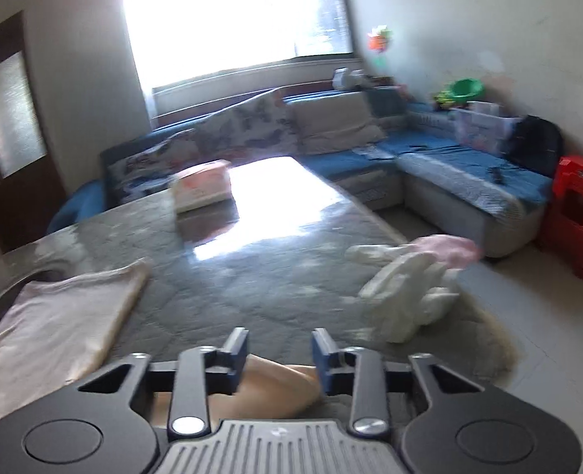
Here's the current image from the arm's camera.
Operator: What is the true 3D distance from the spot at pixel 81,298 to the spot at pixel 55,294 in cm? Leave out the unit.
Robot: 7
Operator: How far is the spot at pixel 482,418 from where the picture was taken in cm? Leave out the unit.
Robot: 5
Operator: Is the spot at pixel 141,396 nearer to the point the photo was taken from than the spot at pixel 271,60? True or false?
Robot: true
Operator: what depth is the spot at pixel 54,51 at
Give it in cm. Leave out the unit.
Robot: 137
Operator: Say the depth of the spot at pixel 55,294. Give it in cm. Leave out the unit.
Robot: 34
